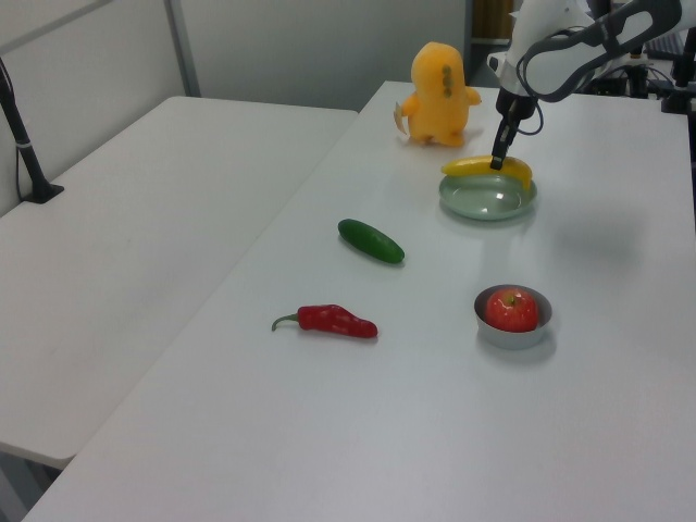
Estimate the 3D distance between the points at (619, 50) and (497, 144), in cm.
32.5
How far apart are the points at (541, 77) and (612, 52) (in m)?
0.114
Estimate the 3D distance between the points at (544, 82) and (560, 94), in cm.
3.4
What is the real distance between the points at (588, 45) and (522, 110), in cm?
24.4
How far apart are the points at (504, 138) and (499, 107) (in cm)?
6.1
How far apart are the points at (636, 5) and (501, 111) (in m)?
0.345
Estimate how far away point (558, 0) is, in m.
1.103
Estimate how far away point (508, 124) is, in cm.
127.2
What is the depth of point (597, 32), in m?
0.997
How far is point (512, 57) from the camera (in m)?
1.193
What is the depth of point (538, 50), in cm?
106.7
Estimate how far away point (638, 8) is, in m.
0.952
